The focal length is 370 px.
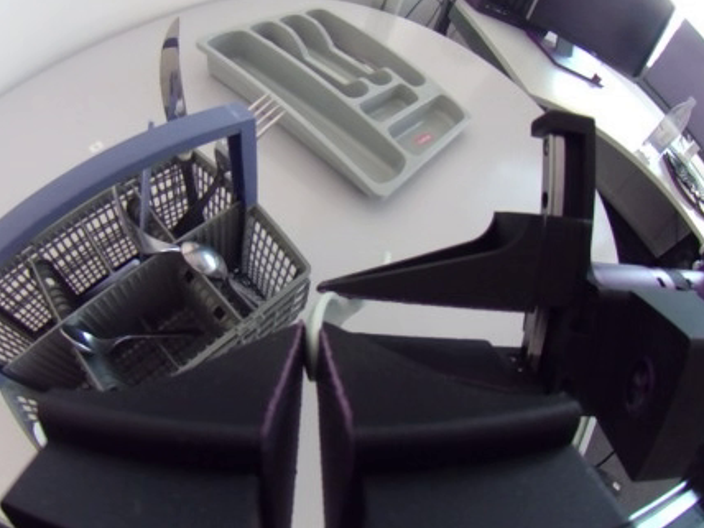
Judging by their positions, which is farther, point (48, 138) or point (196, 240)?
point (48, 138)

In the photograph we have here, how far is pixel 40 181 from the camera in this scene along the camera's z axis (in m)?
0.327

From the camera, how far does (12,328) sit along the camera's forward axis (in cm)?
21.0

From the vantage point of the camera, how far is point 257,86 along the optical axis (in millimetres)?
421

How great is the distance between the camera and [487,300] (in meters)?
0.112

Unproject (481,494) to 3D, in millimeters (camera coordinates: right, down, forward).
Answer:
(16, 27, 36)

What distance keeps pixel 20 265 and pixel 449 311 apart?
1.374 feet

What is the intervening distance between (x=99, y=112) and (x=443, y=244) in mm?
498

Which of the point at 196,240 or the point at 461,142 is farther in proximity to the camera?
the point at 461,142

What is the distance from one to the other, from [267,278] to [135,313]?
0.111m

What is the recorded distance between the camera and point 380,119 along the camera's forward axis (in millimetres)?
518

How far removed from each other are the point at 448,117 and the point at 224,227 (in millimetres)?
463

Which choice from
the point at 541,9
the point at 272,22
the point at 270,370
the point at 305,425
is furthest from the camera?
the point at 541,9

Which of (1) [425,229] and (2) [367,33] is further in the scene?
(2) [367,33]

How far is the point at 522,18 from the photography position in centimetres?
105.4

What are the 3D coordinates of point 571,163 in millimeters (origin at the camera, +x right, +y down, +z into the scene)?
(80, -34, 115)

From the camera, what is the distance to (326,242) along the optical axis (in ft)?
1.331

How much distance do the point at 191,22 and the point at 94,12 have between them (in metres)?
0.195

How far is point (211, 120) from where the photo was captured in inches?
6.56

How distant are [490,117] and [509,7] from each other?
777 mm

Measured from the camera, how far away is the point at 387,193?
0.424 metres

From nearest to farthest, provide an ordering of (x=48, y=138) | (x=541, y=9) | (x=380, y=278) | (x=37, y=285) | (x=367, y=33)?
1. (x=380, y=278)
2. (x=37, y=285)
3. (x=48, y=138)
4. (x=367, y=33)
5. (x=541, y=9)

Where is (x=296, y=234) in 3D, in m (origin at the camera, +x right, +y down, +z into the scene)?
(-0.059, -0.032, 0.399)
